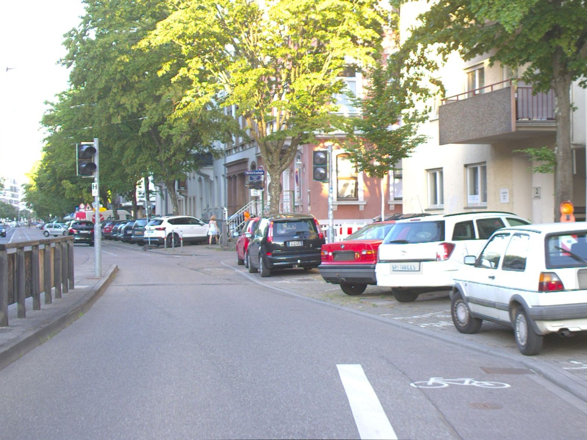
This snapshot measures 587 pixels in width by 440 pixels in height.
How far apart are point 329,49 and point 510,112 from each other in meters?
16.0

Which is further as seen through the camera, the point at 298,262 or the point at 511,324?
the point at 298,262

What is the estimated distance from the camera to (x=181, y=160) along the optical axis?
68384 millimetres

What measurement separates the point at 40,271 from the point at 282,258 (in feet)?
44.1

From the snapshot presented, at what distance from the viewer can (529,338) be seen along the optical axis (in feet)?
46.1

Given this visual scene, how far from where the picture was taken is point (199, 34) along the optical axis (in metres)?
38.5

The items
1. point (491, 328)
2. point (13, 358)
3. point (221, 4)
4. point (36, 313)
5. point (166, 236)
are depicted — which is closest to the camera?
point (13, 358)

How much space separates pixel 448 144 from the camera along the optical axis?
39.1 metres

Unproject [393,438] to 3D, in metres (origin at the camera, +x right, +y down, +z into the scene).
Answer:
(0.70, 1.52, 8.81)

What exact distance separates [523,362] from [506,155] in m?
21.1

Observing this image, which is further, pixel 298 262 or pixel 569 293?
pixel 298 262

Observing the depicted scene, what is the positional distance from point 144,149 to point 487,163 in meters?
34.0

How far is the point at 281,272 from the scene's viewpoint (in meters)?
31.7

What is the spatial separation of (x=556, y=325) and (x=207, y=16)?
27239mm

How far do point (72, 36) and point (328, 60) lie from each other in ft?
89.3

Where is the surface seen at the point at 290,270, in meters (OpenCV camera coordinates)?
(-0.08, 1.29, 32.34)

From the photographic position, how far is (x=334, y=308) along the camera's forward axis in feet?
71.2

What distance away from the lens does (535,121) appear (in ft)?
105

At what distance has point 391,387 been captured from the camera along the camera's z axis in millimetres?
11655

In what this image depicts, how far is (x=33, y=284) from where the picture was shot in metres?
17.5

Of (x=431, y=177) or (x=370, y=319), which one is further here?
(x=431, y=177)

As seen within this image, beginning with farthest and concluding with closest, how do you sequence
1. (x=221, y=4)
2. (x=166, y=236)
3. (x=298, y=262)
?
(x=166, y=236) > (x=221, y=4) > (x=298, y=262)

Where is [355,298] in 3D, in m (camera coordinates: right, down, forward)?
(1.17, 1.46, 23.60)
